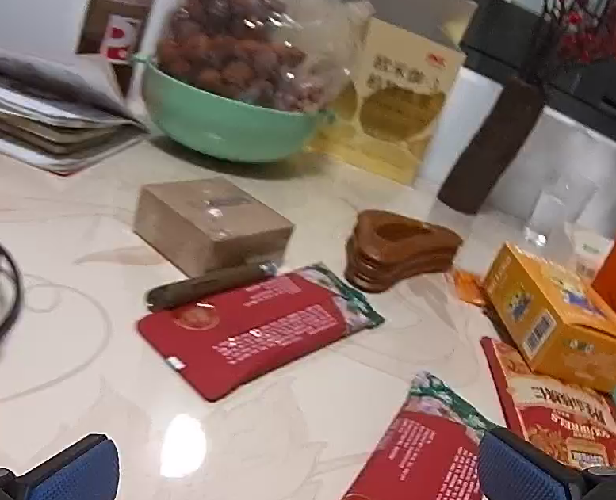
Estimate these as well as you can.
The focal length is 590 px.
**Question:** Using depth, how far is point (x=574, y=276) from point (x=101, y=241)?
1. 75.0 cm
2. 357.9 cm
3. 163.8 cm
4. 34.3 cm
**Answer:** 4.

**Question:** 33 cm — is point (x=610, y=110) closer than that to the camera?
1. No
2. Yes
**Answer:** 1.

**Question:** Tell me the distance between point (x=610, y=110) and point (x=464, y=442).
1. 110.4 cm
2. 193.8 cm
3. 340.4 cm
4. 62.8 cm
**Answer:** 4.

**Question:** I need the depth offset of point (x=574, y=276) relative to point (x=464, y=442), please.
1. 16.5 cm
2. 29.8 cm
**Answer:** 1.

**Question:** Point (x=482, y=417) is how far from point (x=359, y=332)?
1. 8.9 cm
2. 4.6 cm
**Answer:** 1.

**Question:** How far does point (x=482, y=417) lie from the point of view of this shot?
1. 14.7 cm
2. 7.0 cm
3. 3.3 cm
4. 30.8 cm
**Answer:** 4.

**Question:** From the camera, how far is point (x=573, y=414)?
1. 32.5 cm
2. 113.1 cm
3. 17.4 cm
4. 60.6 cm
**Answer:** 1.

